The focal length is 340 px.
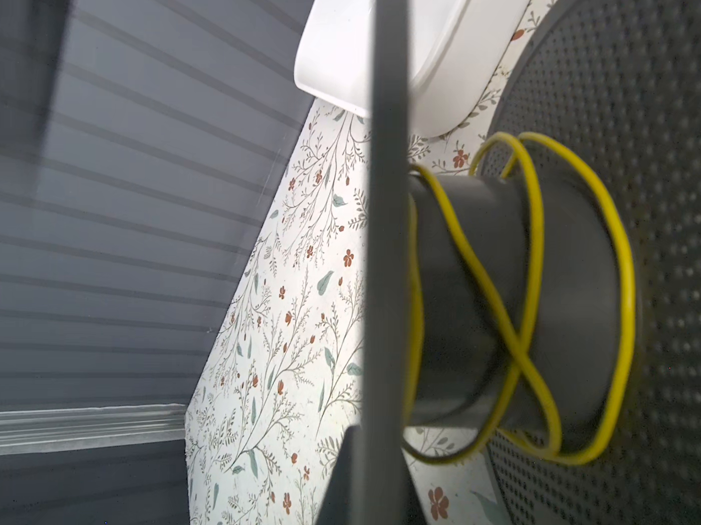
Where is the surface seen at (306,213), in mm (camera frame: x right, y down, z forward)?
(-54, -58, 428)

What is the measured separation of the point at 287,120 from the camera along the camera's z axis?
525 millimetres

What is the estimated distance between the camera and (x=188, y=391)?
729 millimetres

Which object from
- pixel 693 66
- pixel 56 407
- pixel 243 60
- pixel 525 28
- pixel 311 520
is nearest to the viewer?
pixel 693 66

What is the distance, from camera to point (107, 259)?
0.528m

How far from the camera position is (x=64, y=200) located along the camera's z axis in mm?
466

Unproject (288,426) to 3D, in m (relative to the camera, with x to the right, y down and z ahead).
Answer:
(-0.065, 0.164, 0.371)

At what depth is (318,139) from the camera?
0.441 metres

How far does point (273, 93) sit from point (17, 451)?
67.0 centimetres

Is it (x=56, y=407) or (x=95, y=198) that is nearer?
(x=95, y=198)

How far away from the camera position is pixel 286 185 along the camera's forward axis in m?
0.497

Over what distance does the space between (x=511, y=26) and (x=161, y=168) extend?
0.466 metres

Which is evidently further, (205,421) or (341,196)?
(205,421)

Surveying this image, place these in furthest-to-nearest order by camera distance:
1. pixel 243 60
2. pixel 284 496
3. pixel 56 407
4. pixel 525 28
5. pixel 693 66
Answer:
pixel 56 407, pixel 243 60, pixel 284 496, pixel 525 28, pixel 693 66

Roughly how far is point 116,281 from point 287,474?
398 mm

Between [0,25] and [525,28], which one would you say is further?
[0,25]

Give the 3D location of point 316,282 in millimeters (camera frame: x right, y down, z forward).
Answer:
(-37, 20, 381)

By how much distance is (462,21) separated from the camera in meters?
0.189

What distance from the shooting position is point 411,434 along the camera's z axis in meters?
0.236

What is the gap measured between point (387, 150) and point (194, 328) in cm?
69.0

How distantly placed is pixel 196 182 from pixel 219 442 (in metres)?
0.365

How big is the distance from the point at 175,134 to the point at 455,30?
418 mm

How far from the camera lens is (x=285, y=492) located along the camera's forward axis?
352 mm
